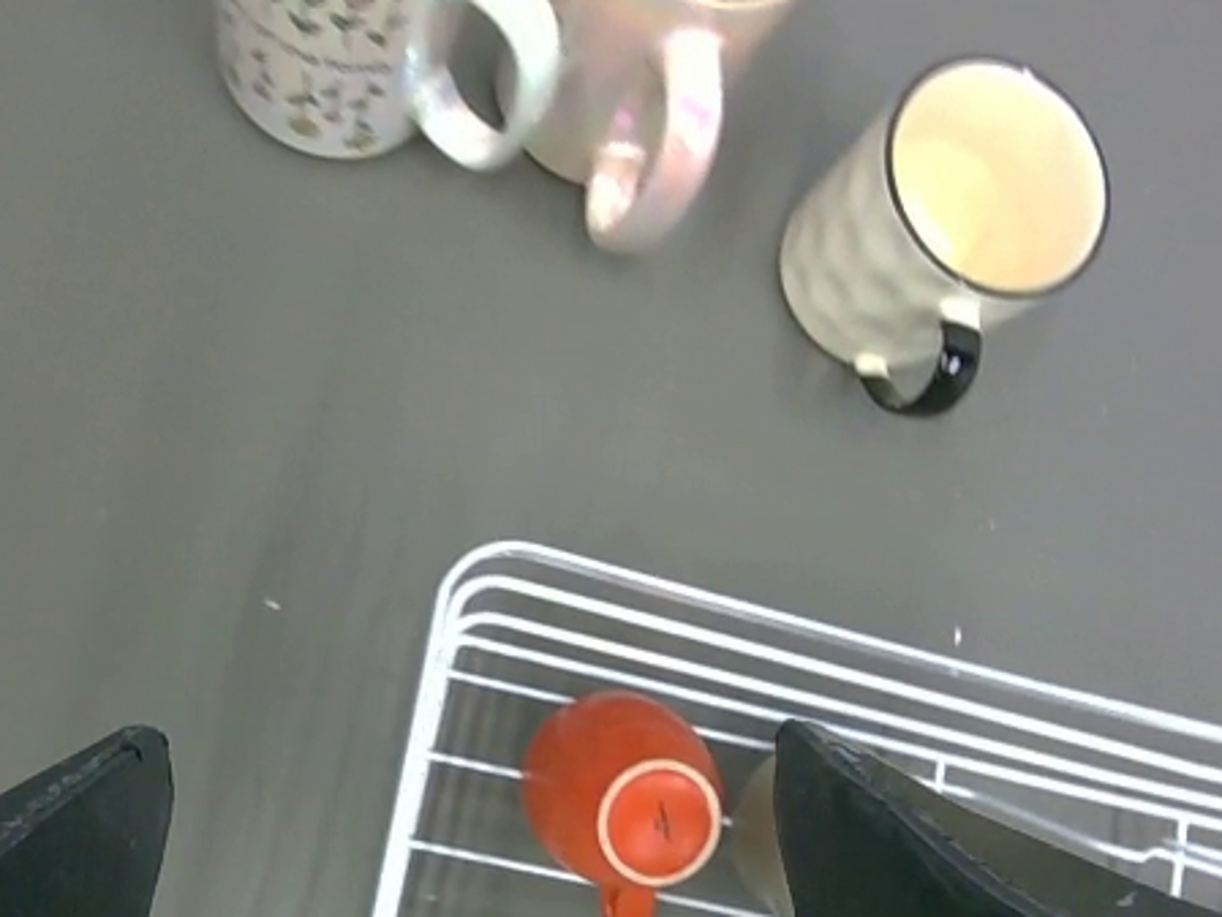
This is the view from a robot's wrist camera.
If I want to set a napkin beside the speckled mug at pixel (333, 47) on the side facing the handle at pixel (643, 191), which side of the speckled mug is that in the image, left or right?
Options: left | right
right
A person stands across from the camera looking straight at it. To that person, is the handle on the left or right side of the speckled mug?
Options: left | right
left
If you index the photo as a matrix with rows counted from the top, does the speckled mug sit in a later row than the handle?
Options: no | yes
no
